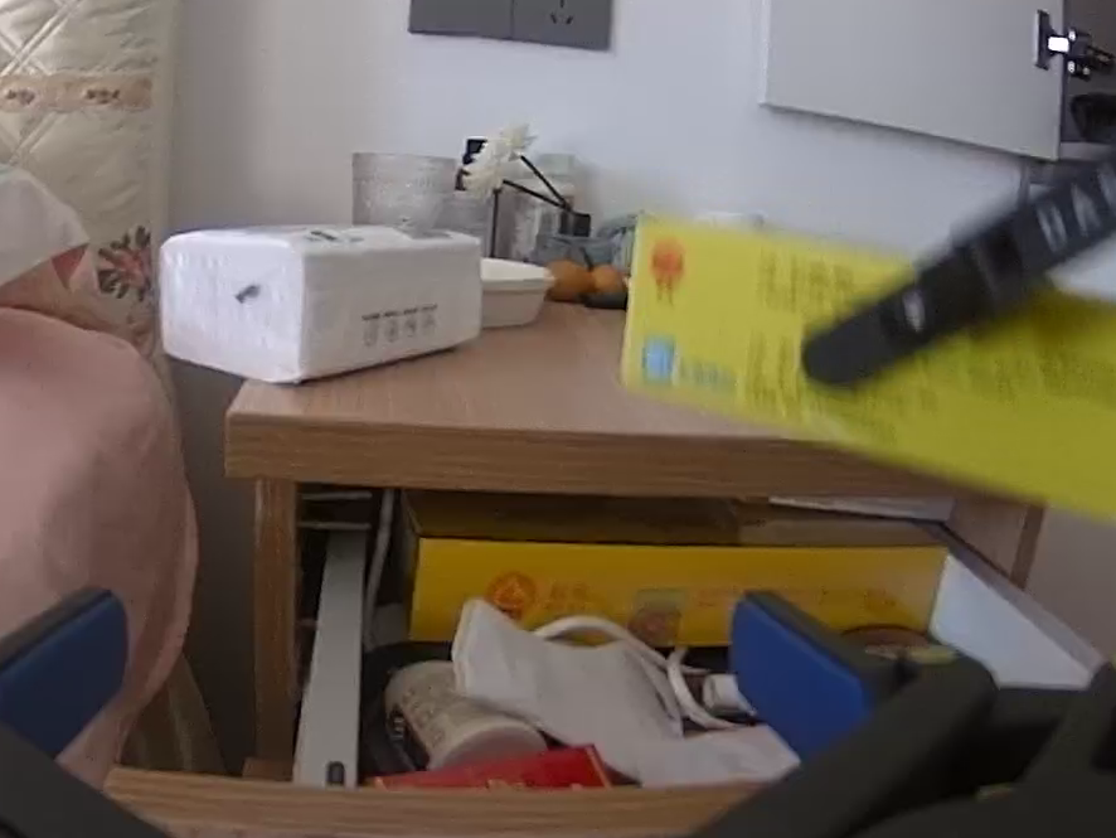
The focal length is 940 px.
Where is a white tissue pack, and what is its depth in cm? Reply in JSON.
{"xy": [273, 306], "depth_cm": 36.6}
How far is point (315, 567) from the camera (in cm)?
39.9
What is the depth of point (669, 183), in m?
0.78
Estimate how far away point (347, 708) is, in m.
0.28
